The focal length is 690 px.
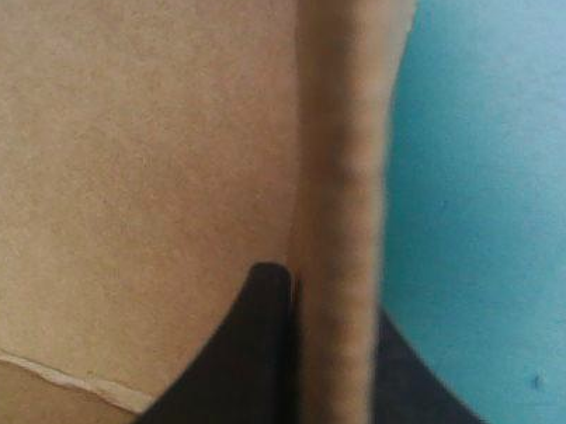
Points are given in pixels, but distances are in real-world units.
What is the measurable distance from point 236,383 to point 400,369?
2.0 centimetres

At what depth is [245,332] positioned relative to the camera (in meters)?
0.10

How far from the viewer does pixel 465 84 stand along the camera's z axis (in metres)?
0.24

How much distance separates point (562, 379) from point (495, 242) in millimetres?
51

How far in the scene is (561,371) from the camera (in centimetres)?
24.2

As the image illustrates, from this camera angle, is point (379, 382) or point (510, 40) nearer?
point (379, 382)

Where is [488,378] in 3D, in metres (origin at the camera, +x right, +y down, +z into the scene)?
(0.071, 0.057, 0.248)

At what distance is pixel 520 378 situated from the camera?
0.805ft

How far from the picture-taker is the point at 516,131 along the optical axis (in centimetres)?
23.6

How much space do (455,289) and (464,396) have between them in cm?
3.7

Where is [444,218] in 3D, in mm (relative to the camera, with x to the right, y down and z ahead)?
(57, 2, 245)

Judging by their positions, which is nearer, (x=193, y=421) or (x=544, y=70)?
(x=193, y=421)

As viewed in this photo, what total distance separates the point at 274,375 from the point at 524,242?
174 millimetres

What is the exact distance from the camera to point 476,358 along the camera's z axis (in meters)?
0.25

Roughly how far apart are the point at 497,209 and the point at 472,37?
0.06m

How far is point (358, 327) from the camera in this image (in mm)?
98

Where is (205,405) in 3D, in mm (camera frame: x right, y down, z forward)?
(-8, 21, 80)

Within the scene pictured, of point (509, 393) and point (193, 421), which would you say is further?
point (509, 393)

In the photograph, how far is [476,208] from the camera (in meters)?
0.24

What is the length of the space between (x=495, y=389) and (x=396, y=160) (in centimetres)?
8.5

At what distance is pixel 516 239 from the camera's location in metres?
0.24
